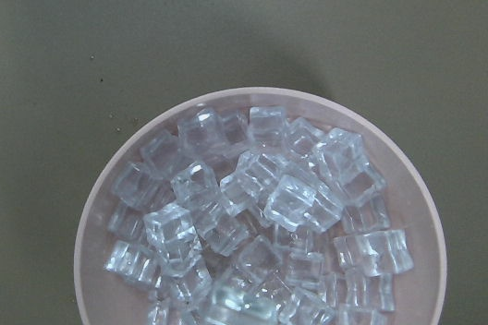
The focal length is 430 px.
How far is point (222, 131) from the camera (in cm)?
25.2
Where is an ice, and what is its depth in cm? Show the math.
Position in the image: (170, 230)
Opposite edges: (161, 210), (188, 270)
Apparent size = sqrt((188 - 161)**2 + (270 - 210)**2) = 66 px
True size ~ 4.4 cm
Depth = focal length * true size / apparent size = 430 * 4.4 / 66 = 28.7 cm
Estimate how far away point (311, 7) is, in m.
0.313
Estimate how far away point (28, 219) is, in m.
0.333
